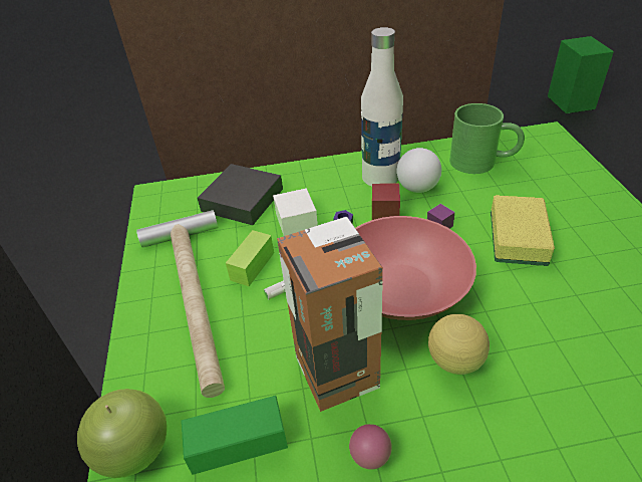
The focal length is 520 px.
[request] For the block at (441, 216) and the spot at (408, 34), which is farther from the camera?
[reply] the spot at (408, 34)
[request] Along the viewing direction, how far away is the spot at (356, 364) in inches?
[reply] 20.2 inches
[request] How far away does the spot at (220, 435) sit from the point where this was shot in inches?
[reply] 19.4 inches
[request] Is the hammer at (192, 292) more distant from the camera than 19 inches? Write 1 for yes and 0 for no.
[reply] 1
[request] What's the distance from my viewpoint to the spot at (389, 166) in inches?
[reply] 31.3 inches
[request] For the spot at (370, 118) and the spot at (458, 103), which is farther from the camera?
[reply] the spot at (458, 103)
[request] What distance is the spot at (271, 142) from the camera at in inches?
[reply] 47.0 inches
